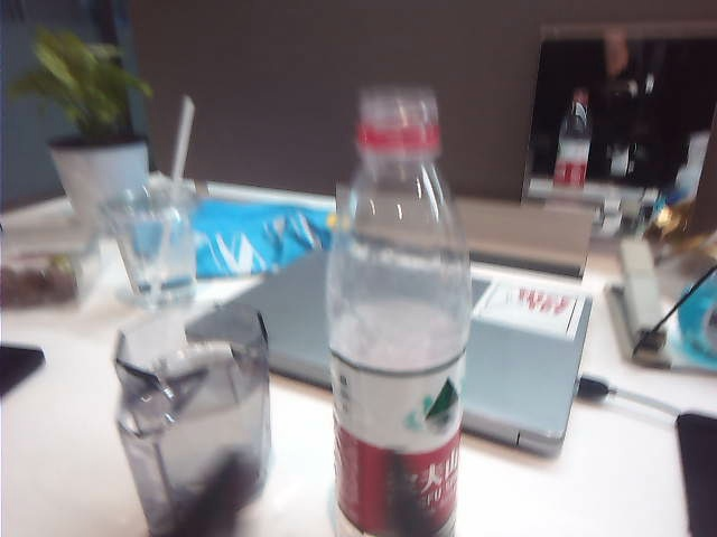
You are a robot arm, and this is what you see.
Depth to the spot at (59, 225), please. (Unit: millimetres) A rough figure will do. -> 795 millimeters.
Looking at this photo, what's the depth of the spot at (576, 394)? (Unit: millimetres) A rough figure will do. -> 392 millimeters.
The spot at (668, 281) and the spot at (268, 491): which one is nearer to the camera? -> The spot at (268, 491).
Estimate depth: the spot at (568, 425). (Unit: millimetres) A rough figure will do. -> 363 millimeters.
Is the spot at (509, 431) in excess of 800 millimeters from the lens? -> No.
